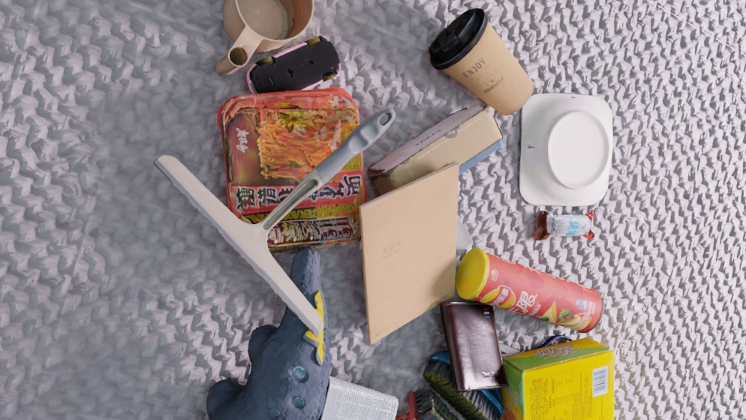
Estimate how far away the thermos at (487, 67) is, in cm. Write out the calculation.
Edge pixels: (449, 23), (511, 114)
True size parallel to the image plane ≈ 14.3 cm
Size in the image = sqrt((511 - 449)^2 + (114 - 23)^2) = 110 px
Focal length ≈ 690 px
Distance from the camera = focal length * true size / size in the image = 690 * 14.3 / 110 = 89.7 cm
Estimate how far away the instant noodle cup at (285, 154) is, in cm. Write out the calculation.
Edge pixels: (285, 91), (285, 251)
True size parallel to the image plane ≈ 18.9 cm
Size in the image = 251 - 91 = 160 px
Distance from the camera = focal length * true size / size in the image = 690 * 18.9 / 160 = 81.5 cm
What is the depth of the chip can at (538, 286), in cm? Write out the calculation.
Edge pixels: (457, 268), (599, 320)
True size parallel to the image plane ≈ 21.4 cm
Size in the image = sqrt((599 - 457)^2 + (320 - 268)^2) = 151 px
Distance from the camera = focal length * true size / size in the image = 690 * 21.4 / 151 = 97.8 cm
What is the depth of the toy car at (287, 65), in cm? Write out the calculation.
Edge pixels: (249, 90), (338, 53)
True size parallel to the image plane ≈ 11.5 cm
Size in the image = sqrt((338 - 249)^2 + (90 - 53)^2) = 96 px
Distance from the camera = focal length * true size / size in the image = 690 * 11.5 / 96 = 82.7 cm
